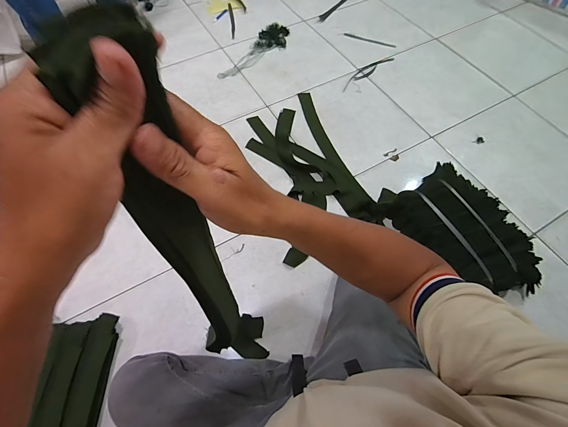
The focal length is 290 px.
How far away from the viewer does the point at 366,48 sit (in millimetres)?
1206

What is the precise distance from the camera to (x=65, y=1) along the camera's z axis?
56.44 inches

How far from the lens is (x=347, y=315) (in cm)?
56.1

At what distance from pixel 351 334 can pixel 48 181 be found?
1.731ft

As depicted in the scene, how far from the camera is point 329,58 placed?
46.13 inches

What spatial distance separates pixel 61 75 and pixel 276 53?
1218 millimetres

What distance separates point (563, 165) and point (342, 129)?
682 mm

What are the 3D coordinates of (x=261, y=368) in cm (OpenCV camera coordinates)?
(-4.4, 31.0, 58.0)

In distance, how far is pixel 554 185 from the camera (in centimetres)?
84.5

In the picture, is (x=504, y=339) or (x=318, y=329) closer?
(x=504, y=339)

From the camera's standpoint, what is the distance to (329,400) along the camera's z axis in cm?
32.9

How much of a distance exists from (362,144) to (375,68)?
396 mm

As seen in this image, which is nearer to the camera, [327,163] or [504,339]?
[504,339]

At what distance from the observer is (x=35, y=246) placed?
0.135 metres

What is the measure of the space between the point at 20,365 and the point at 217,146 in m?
0.166

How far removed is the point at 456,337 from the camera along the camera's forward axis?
252 millimetres

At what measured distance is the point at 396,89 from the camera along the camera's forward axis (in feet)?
3.528

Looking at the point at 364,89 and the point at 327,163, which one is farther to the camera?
the point at 364,89

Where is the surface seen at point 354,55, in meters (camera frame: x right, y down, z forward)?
(0.296, -0.661, 1.214)

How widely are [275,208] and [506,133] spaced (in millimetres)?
1052

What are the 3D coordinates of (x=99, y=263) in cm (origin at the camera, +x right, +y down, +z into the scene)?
(-47.1, 12.6, 73.9)

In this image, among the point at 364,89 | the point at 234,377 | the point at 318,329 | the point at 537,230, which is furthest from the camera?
the point at 364,89

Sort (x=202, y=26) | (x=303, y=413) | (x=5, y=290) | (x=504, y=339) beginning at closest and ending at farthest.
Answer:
(x=5, y=290) < (x=504, y=339) < (x=303, y=413) < (x=202, y=26)
